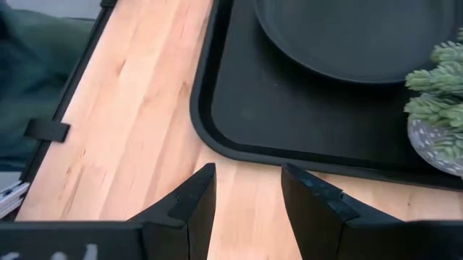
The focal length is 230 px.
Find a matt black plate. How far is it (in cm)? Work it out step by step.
Position in the image: (362, 40)
Endpoints: (273, 41), (440, 41)
Size in pixels = 440 - 273 = 167 px
True size ≈ 18.5 cm
Depth = focal length · true size / size in pixels = 230 · 18.5 / 167 = 25.5 cm
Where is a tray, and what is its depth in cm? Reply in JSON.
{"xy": [277, 115], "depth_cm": 26.6}
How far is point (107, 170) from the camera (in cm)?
27.3
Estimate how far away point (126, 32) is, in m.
0.336
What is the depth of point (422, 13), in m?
0.276
